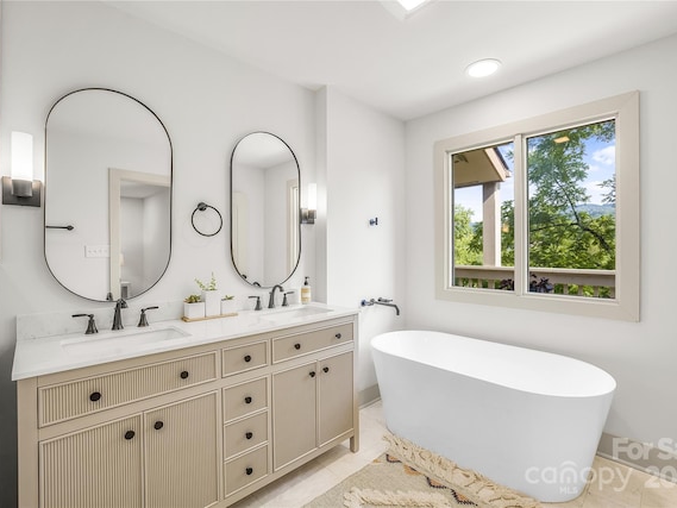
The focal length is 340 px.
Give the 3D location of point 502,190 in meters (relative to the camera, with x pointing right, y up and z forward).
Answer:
(1.42, 0.54, 2.89)

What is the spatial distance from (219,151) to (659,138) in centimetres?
280

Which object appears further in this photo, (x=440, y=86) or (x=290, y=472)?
(x=440, y=86)

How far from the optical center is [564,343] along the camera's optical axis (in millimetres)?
2428

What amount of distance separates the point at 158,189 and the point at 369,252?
1.73 m

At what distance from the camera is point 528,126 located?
260cm

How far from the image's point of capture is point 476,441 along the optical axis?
2021mm

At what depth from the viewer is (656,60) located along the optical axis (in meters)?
2.04

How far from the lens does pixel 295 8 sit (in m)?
1.88

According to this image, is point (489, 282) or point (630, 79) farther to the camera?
point (489, 282)

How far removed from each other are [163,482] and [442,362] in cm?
215

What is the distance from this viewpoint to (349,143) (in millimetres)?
2922

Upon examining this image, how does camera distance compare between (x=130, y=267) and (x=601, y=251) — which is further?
(x=601, y=251)

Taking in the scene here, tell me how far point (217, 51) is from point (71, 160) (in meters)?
1.14

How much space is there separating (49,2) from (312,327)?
212 cm

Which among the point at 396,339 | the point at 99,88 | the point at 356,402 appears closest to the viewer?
the point at 99,88

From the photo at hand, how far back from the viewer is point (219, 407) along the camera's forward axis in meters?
1.69

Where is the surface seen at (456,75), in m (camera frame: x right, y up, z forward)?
(0.88, 1.33, 2.52)

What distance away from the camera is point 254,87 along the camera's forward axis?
2489 millimetres

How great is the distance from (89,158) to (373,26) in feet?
5.64

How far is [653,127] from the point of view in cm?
206

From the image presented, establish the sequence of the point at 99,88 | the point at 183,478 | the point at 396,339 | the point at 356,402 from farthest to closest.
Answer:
the point at 396,339 > the point at 356,402 > the point at 99,88 > the point at 183,478

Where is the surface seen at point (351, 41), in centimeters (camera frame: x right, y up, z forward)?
(9, 133, 215)
